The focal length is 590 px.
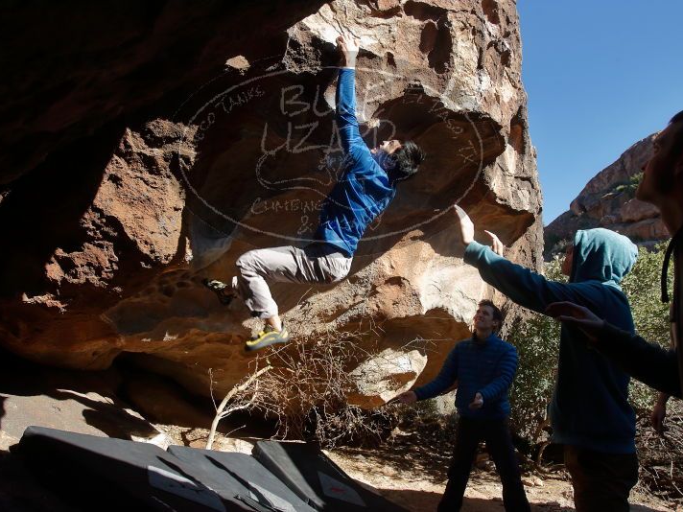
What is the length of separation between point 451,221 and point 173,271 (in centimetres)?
287

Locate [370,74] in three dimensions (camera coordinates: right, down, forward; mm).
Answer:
(223, -1386, 4496)

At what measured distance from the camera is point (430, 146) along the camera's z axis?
5142 millimetres

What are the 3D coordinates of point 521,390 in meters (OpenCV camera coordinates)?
(2.26, 1.69, 7.44)

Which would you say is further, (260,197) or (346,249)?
(260,197)

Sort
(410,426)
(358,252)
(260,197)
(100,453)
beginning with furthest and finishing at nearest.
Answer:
(410,426) → (358,252) → (260,197) → (100,453)

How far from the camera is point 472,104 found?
4.80 metres

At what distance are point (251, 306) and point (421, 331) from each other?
2.90 metres

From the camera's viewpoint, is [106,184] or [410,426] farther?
[410,426]

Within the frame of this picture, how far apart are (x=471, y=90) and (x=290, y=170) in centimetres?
161

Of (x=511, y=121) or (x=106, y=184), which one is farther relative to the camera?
(x=511, y=121)

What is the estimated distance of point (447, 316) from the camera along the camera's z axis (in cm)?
613

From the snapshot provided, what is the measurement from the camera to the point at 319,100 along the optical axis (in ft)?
14.0

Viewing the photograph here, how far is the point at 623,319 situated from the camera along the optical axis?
283cm

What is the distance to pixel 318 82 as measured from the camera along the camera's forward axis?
13.7ft

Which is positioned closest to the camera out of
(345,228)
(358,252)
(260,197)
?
(345,228)

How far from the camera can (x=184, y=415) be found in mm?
6220

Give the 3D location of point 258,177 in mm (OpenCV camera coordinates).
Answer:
(-658, -620, 4662)

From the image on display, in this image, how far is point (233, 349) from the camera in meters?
5.70

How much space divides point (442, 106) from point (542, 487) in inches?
178

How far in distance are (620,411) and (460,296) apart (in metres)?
3.44

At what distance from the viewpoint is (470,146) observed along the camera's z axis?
204 inches

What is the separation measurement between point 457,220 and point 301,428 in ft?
9.33
